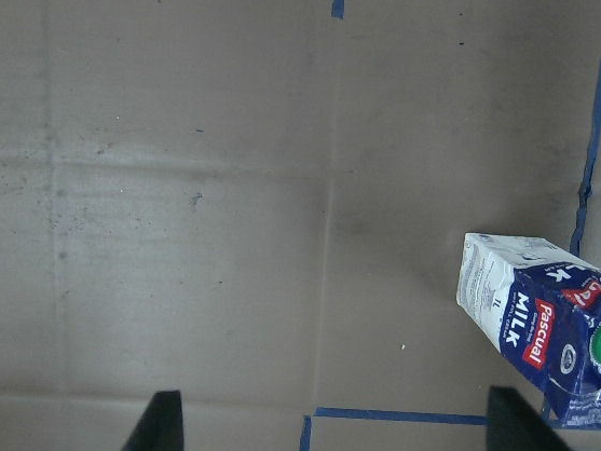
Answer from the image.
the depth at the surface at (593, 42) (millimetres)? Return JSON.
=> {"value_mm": 430}
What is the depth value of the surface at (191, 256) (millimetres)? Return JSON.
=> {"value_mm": 465}
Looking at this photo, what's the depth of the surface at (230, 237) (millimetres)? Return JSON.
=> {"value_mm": 462}
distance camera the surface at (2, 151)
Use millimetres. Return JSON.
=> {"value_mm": 443}
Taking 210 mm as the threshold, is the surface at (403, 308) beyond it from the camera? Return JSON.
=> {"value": true}
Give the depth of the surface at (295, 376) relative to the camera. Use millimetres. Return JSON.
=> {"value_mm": 491}
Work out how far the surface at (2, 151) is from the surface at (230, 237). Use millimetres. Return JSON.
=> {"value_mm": 217}
